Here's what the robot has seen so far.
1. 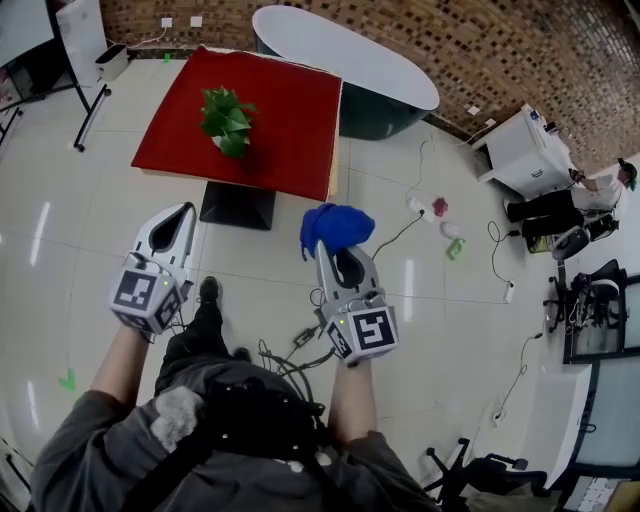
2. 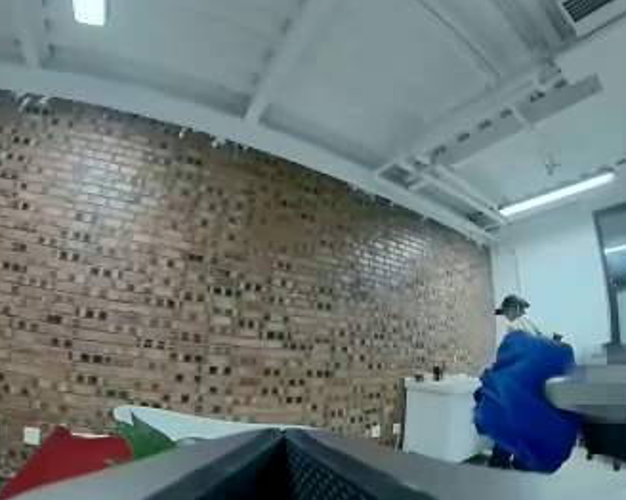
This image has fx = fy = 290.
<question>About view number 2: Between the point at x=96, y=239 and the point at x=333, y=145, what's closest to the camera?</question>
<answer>the point at x=96, y=239</answer>
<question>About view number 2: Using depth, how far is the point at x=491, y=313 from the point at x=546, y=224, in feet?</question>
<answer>4.8 feet</answer>
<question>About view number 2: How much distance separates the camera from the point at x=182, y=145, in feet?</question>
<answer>6.7 feet</answer>
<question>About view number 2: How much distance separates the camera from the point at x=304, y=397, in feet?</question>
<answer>6.6 feet</answer>
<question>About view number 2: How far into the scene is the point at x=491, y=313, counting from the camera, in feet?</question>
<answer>12.4 feet</answer>
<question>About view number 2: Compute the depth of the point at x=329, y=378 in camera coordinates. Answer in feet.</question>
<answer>7.1 feet</answer>
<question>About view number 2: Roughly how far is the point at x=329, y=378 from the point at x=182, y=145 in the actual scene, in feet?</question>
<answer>7.1 feet</answer>
